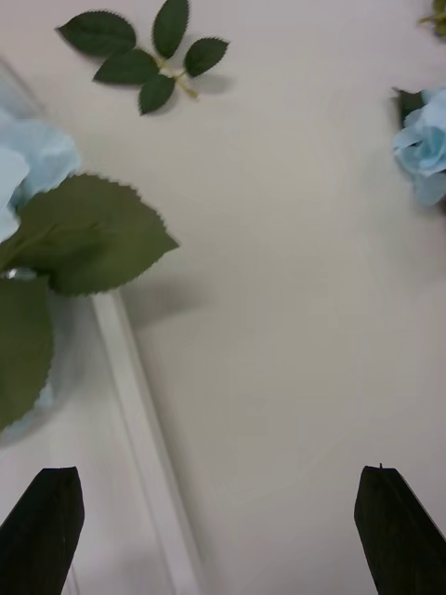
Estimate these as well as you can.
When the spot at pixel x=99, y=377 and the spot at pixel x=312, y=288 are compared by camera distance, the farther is the spot at pixel x=312, y=288.
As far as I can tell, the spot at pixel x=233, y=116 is 33.8 centimeters from the camera.
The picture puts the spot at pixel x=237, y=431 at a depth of 26.3 centimeters.
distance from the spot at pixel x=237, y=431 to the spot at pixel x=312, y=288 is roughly 12.9 centimeters
